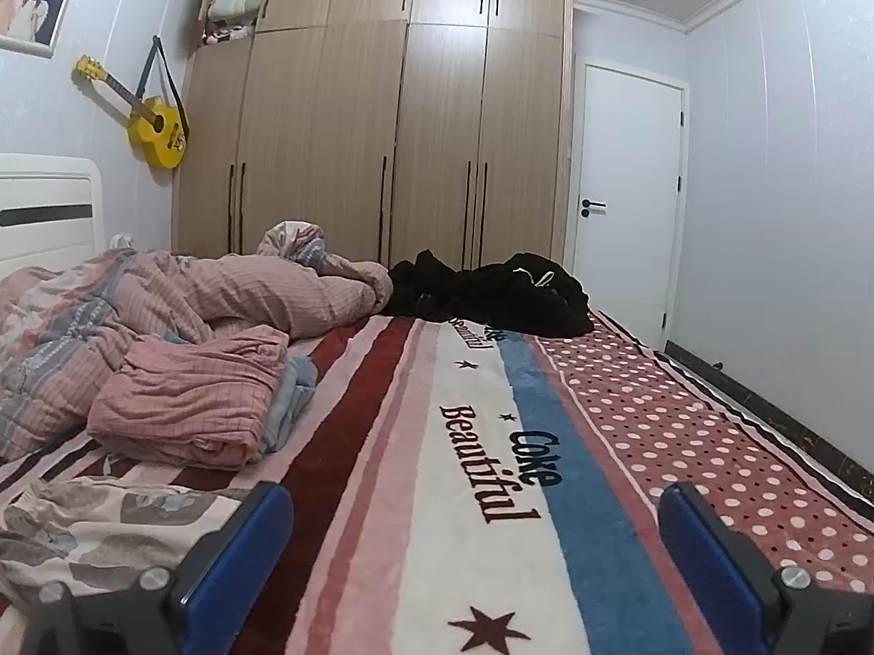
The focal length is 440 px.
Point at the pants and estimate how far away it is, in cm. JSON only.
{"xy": [489, 294], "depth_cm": 115.7}
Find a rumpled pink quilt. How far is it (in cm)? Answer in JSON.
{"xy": [193, 305], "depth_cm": 72.1}
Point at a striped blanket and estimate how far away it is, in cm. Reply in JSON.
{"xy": [407, 447], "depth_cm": 53.3}
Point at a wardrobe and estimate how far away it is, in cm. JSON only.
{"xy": [378, 112], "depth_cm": 187.0}
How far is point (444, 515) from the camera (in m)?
0.405
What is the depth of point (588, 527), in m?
0.388
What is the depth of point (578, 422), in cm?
62.6
